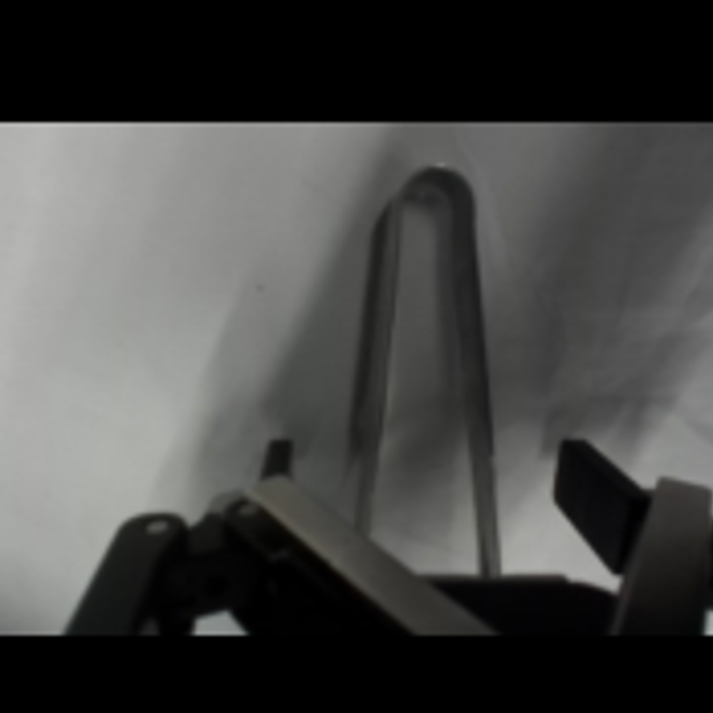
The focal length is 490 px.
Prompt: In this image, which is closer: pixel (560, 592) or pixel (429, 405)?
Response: pixel (560, 592)

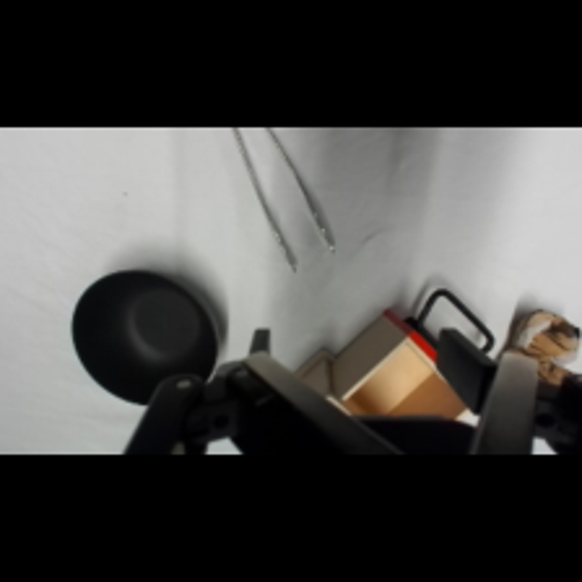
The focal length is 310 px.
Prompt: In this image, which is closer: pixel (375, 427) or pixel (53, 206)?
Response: pixel (375, 427)

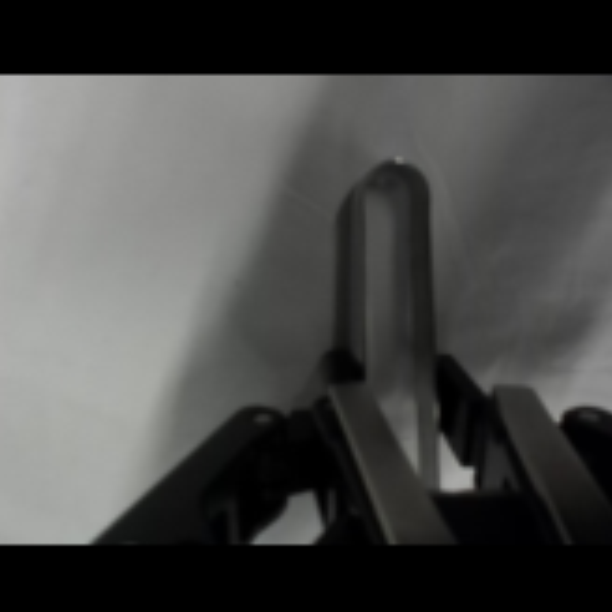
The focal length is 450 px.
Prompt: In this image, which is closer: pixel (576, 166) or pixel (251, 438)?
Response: pixel (251, 438)

